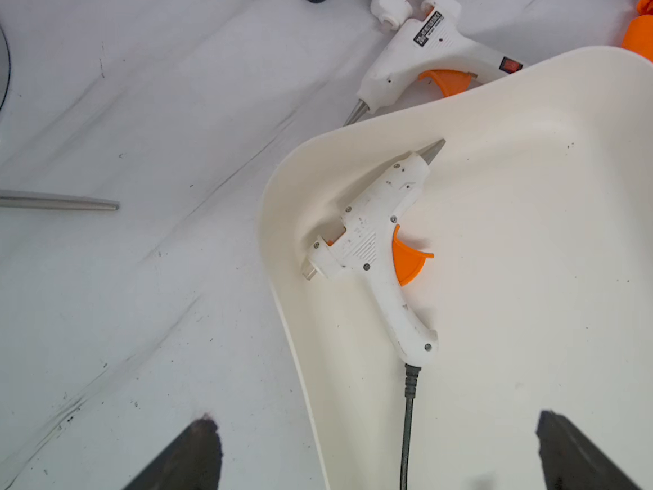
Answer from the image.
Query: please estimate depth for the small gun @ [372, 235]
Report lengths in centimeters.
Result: 24.8
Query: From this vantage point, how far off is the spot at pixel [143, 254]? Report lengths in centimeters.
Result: 29.4
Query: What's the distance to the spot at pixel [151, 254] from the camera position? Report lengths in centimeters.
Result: 29.4
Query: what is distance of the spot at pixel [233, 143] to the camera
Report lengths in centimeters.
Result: 29.2
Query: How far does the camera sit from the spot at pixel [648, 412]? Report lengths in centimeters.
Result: 25.0
